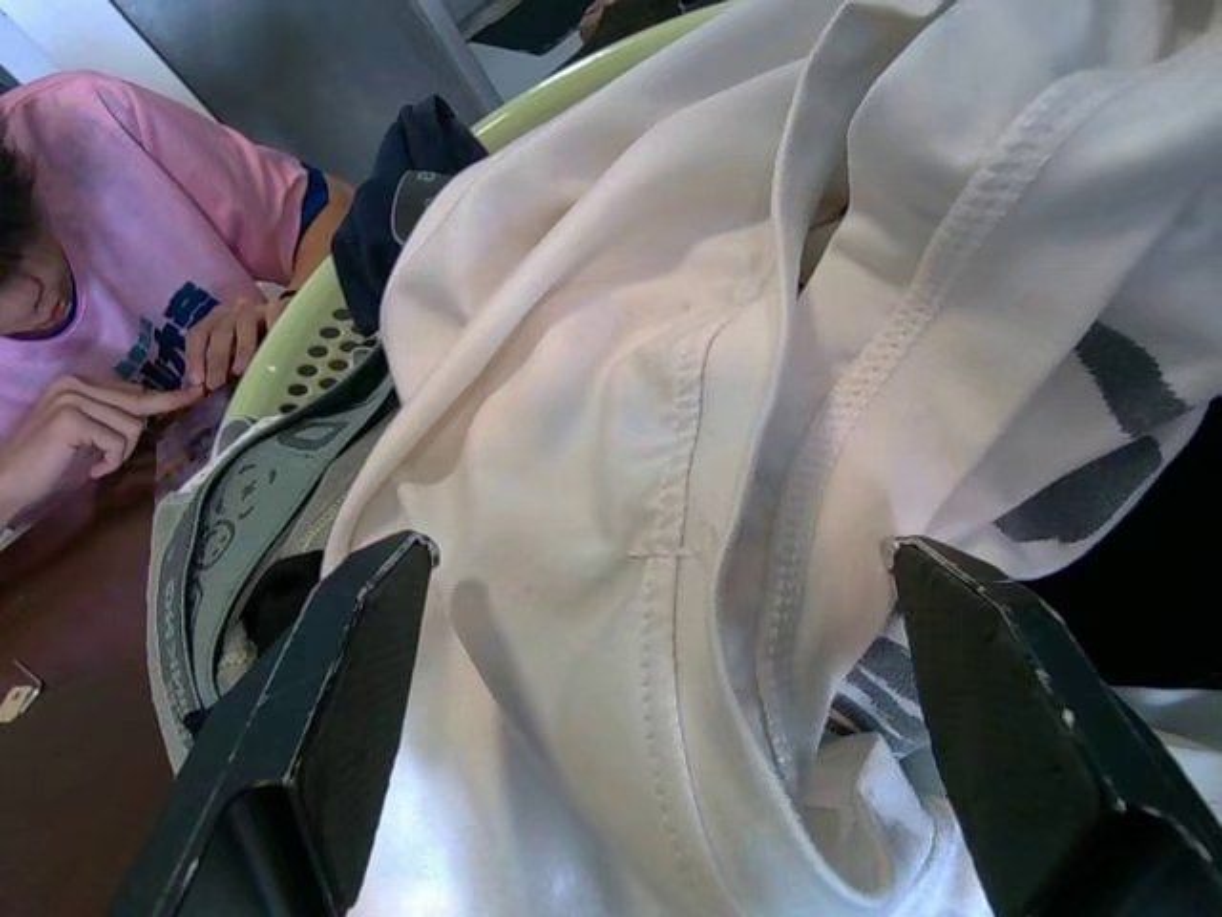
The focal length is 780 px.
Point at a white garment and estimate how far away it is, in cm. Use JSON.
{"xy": [659, 453], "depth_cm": 11.3}
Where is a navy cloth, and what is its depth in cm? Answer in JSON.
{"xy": [426, 142], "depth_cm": 33.5}
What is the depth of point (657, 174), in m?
0.146
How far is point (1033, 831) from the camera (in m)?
0.075
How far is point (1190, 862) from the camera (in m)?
0.062
